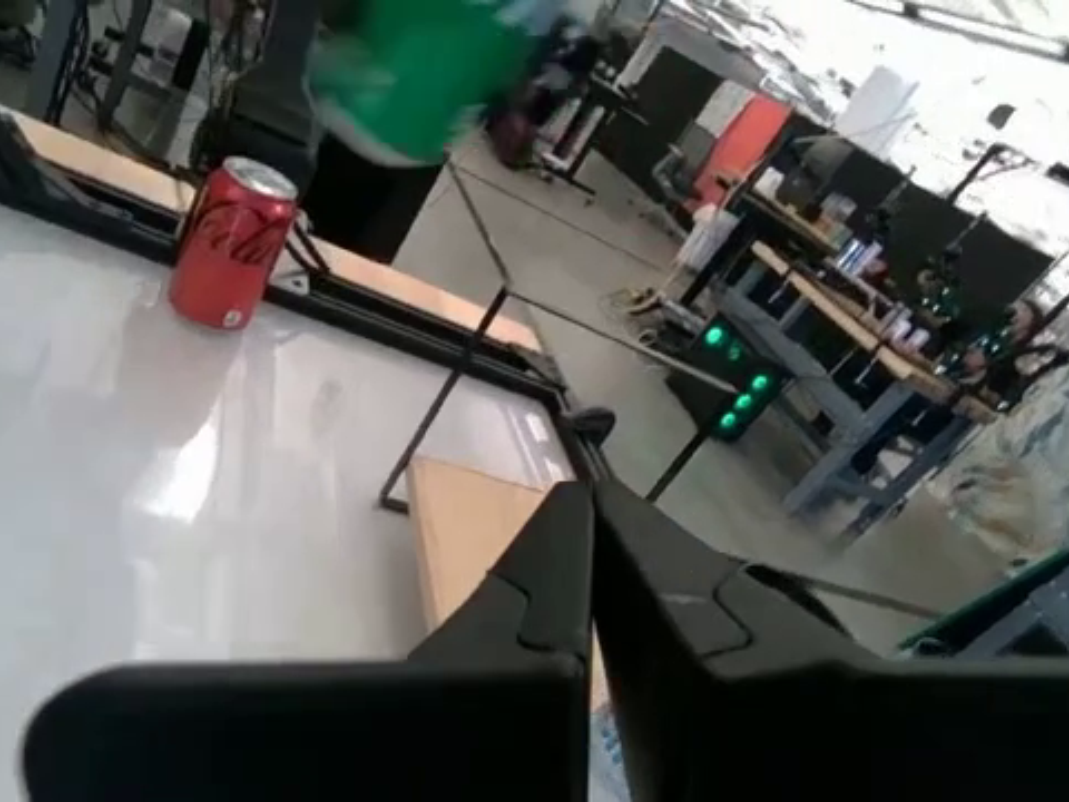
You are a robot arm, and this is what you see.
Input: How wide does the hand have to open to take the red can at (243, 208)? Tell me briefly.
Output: 2.7 inches or so.
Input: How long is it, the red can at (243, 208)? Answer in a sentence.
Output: I make the red can at (243, 208) about 5.0 inches.
